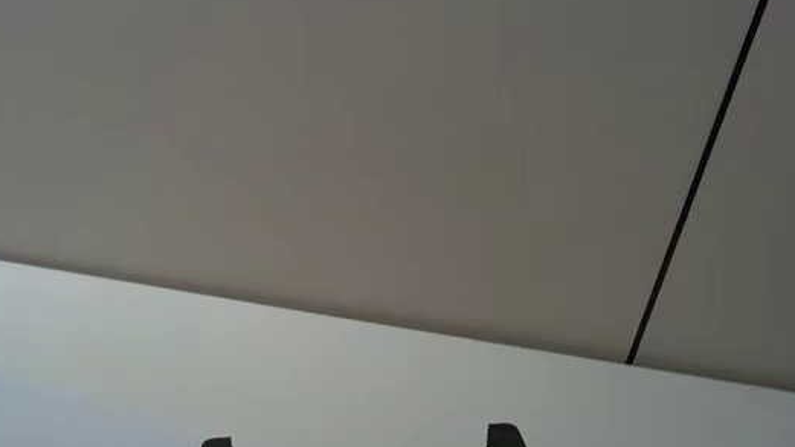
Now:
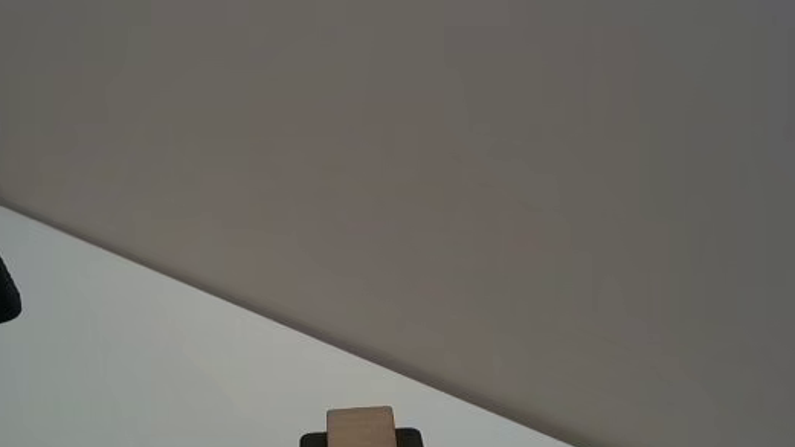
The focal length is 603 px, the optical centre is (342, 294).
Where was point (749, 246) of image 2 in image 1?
[227, 108]
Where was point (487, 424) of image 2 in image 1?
[118, 284]
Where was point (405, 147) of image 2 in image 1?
out of view
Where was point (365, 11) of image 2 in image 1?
out of view
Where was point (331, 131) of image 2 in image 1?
out of view
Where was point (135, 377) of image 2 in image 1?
out of view
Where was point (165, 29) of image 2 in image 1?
out of view
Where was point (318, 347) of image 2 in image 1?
out of view
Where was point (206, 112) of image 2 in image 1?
out of view
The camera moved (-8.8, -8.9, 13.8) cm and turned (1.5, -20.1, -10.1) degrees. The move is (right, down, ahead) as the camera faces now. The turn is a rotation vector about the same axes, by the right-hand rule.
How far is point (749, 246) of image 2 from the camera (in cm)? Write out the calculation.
Match in image 1: (227, 108)
Lens distortion: small
With the camera's turn undone = (227, 108) rotated by (-1.5, 20.1, 10.1) degrees = (473, 126)
Disparity in x = 473 − 749 = -276 px
Pixels from centre = 473 − 342 = 131 px
Depth = (focal length × move right − pixels from centre × move ahead) ÷ disparity = (603 × (-8.8) − 131 × 13.8) ÷ (-276) = (-5306.4 − 1807.8) ÷ (-276) = -7114.2 ÷ (-276) = 25.8 cm
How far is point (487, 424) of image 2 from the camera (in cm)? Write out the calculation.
Match in image 1: (118, 284)
Lens distortion: small
With the camera's turn undone = (118, 284) rotated by (-1.5, 20.1, 10.1) degrees = (342, 281)
Disparity in x = 342 − 487 = -145 px
Pixels from centre = 342 − 342 = 0 px
Depth = (focal length × move right − pixels from centre × move ahead) ÷ disparity = (603 × (-8.8) − 0 × 13.8) ÷ (-145) = (-5306.4 − 0) ÷ (-145) = -5306.4 ÷ (-145) = 36.6 cm
